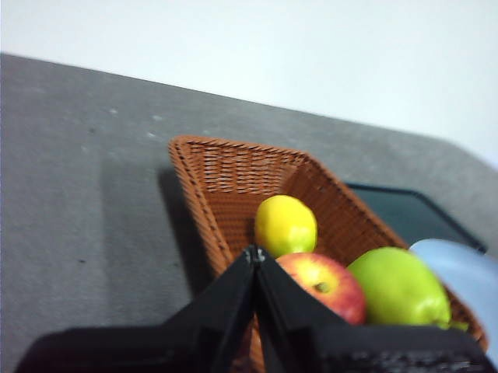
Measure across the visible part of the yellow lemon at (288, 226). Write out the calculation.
Physical span: about 5.6 cm
Edges: (254, 226), (317, 226)
Apparent span = 317 - 254 = 63 px
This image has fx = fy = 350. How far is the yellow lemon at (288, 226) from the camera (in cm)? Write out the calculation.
Distance from the camera = focal length * physical span / apparent span = 350 * 5.6 / 63 = 31.1 cm
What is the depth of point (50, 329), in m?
0.221
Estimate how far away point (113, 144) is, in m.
0.446
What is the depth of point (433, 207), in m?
0.605
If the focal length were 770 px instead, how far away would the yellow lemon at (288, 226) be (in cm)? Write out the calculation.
Distance from the camera = focal length * physical span / apparent span = 770 * 5.6 / 63 = 68.4 cm
